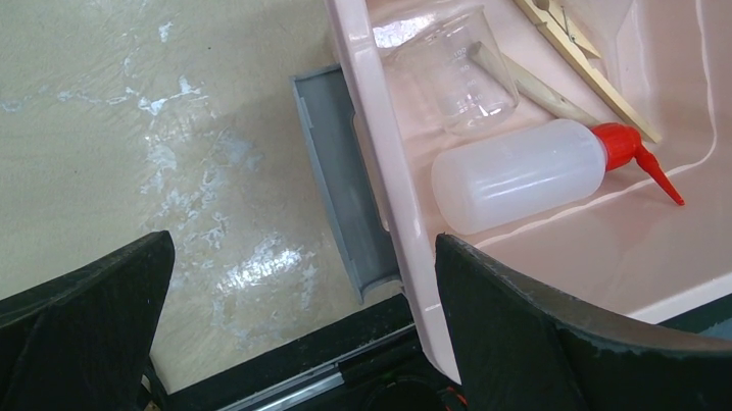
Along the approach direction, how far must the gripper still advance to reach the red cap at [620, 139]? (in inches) 5.5 inches
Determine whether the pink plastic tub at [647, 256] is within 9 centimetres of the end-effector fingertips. no
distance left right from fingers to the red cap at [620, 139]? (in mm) 215 millimetres to the right
